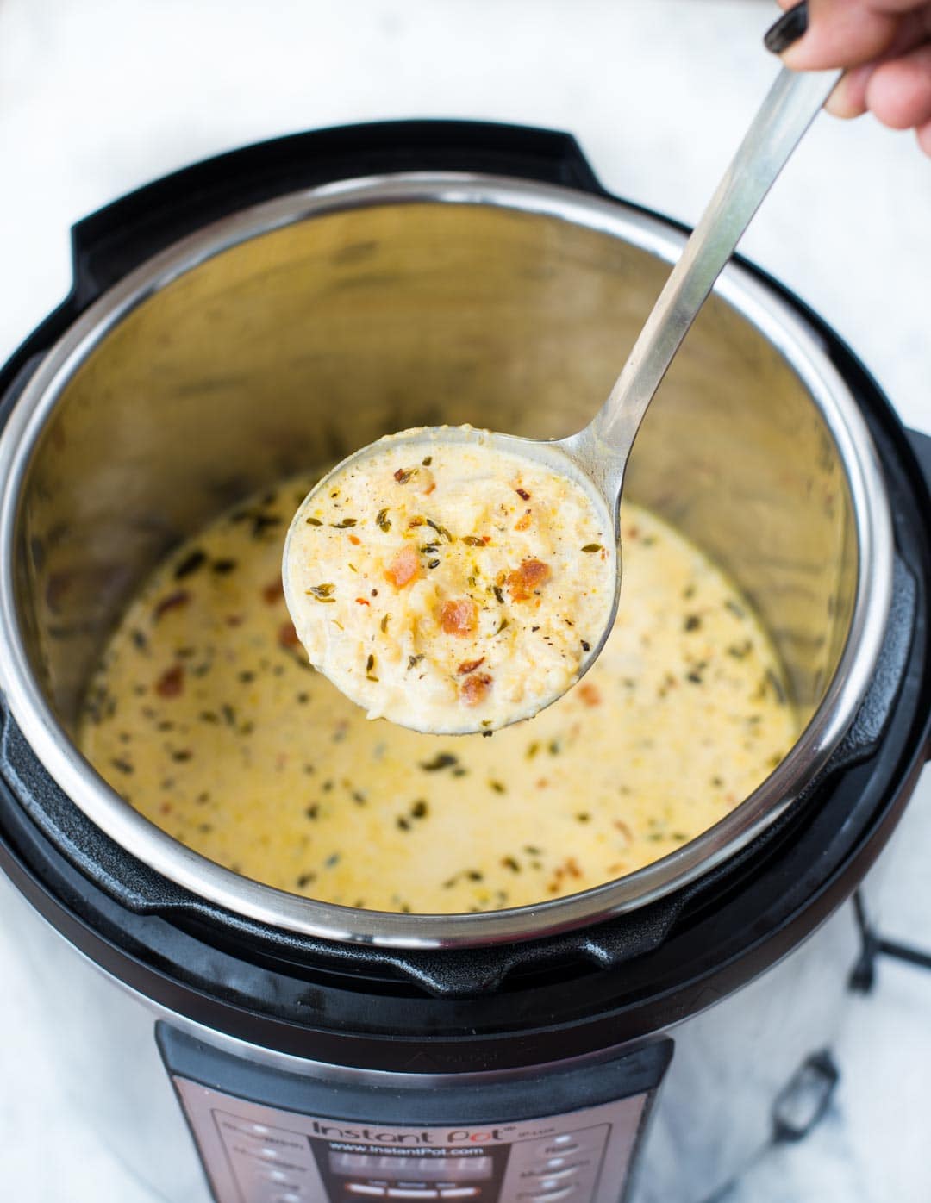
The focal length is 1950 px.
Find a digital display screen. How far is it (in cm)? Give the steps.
Location: (411, 1167)
Endpoints: (330, 1163), (492, 1171)
Size in pixels = sqrt((492 - 330)**2 + (1171 - 1163)**2) = 162 px
Actual size ~ 4.4 cm
Distance from the camera = focal length * actual size / size in pixels = 1950 * 4.4 / 162 = 53.0 cm
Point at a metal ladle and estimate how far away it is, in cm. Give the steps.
Location: (665, 319)
Endpoints: (516, 719), (824, 73)
Size in pixels = sqrt((824 - 516)**2 + (719 - 73)**2) = 716 px
Actual size ~ 19.6 cm
Distance from the camera = focal length * actual size / size in pixels = 1950 * 19.6 / 716 = 53.4 cm
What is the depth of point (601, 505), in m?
0.569
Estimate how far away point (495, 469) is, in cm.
57.5
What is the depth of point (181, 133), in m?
0.790
